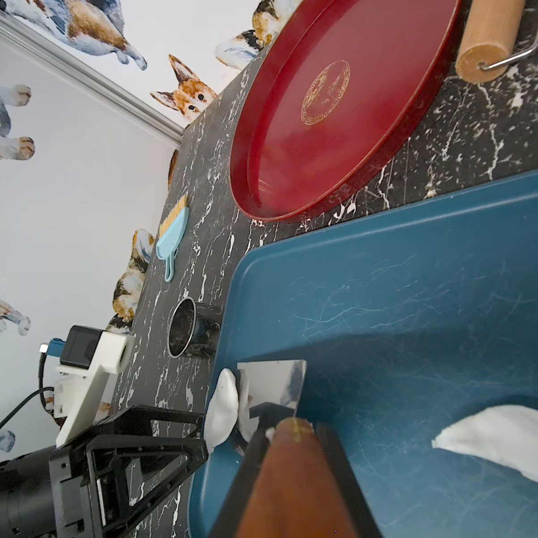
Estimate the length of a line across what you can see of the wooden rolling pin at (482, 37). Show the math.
Real span ≈ 3.0 cm
Endpoints: (464, 32), (514, 46)
Apparent span = √((514 - 464)² + (46 - 32)²) = 52 px
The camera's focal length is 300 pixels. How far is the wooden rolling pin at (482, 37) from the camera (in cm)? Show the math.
Depth = focal length · real span / apparent span = 300 · 3.0 / 52 = 17.3 cm
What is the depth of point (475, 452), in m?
0.134
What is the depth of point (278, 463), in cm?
7.4
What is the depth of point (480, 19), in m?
0.184
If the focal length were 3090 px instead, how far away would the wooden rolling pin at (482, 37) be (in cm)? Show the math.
Depth = focal length · real span / apparent span = 3090 · 3.0 / 52 = 178.3 cm
